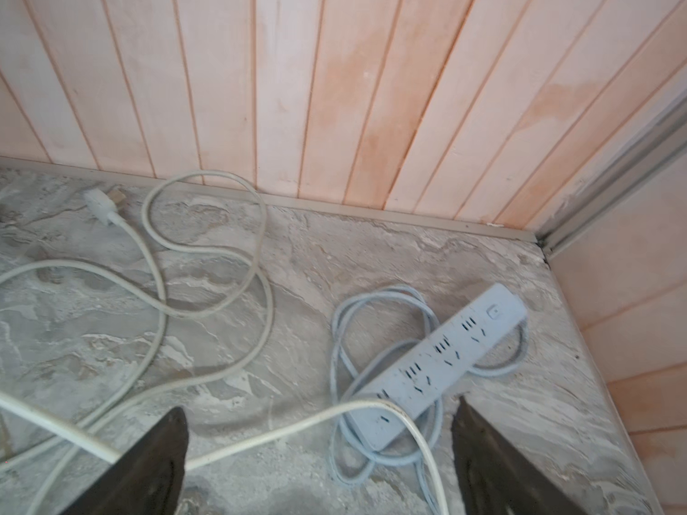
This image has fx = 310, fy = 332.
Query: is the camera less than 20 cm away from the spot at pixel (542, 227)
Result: No
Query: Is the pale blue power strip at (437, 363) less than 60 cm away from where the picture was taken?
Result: Yes
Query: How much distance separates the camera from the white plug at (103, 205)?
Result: It's roughly 33.6 cm from the lens.
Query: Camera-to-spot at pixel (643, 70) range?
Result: Depth: 33.2 cm.
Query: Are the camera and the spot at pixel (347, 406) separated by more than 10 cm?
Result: Yes
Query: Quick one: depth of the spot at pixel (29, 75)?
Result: The camera is 31.3 cm from the spot at pixel (29, 75).
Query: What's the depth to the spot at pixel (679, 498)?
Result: The camera is 36.0 cm from the spot at pixel (679, 498).
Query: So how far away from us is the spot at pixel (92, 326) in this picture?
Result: It's about 29.3 cm away.
